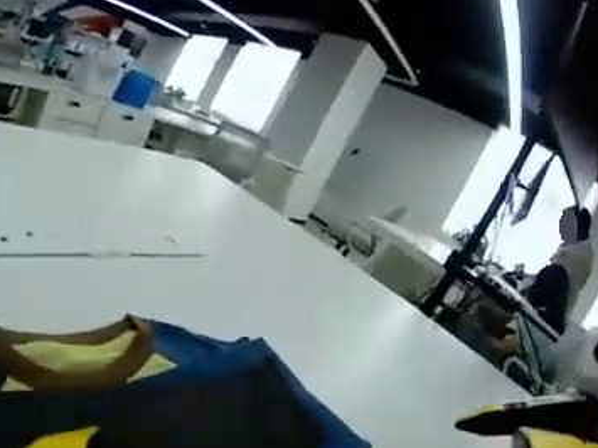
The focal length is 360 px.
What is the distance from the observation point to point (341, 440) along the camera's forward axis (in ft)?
0.754

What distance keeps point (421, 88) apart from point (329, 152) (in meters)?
1.913

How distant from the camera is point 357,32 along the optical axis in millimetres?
4298

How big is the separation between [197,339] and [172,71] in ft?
24.606

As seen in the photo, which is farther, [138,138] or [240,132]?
[240,132]

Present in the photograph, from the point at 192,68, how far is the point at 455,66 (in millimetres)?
4871

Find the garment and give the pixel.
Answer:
(71, 432)

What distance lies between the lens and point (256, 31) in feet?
18.106

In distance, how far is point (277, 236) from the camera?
28.89 inches

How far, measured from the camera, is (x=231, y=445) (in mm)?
192

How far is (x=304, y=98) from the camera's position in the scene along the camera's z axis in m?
4.673

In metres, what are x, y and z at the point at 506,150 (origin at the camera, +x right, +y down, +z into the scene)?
(2.930, -1.171, 4.428)

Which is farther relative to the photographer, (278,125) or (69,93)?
(278,125)

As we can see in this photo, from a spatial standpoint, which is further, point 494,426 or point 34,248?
point 34,248

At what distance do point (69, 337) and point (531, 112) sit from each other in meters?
4.928

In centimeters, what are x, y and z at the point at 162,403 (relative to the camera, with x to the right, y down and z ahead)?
(-9.1, 11.4, 19.9)

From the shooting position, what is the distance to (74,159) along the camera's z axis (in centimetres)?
58.5

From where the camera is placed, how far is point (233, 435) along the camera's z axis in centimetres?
19.9
